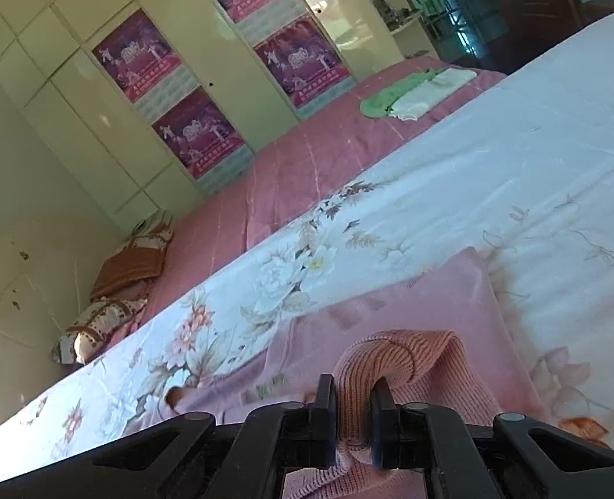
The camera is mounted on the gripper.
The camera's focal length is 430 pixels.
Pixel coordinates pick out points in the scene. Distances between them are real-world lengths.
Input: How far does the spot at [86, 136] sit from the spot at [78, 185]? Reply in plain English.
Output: That's roughly 0.32 m.
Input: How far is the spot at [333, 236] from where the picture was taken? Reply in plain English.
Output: The camera is 0.52 m from the spot at [333, 236].
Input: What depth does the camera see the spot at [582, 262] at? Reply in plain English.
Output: The spot at [582, 262] sits about 0.27 m away.
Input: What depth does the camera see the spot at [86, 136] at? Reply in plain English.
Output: Roughly 2.43 m.
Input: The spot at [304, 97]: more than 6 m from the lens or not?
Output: No.
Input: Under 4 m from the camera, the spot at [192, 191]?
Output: Yes.
